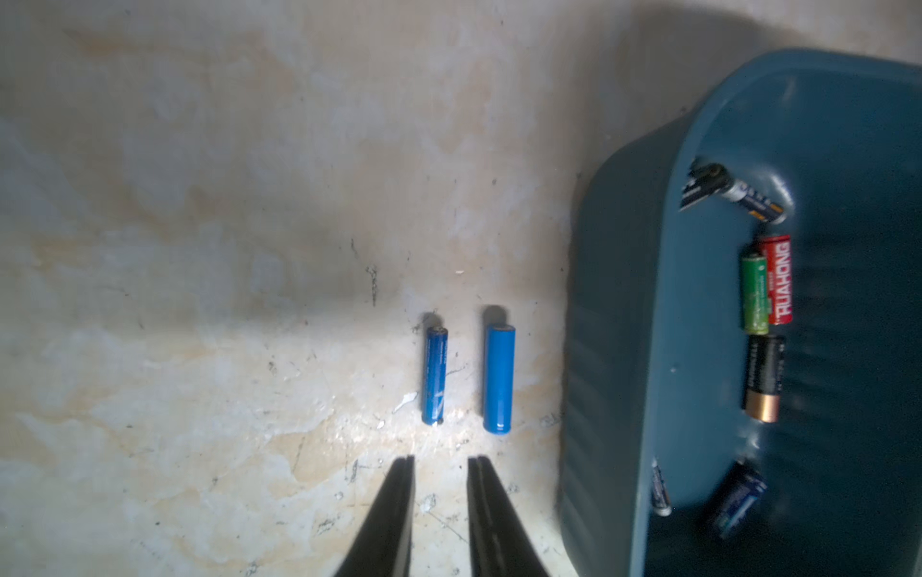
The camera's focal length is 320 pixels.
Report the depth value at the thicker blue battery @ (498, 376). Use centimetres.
I'd estimate 15.0 cm.
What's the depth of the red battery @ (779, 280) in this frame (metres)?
It's roughly 0.176 m from the lens.
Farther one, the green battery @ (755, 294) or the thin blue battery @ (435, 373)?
I'd go with the green battery.
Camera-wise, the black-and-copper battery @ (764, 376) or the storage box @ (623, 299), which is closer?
The storage box is closer to the camera.
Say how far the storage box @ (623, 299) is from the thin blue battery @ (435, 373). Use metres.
0.082 m
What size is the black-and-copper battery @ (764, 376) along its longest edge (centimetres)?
About 4.8 cm, I think.
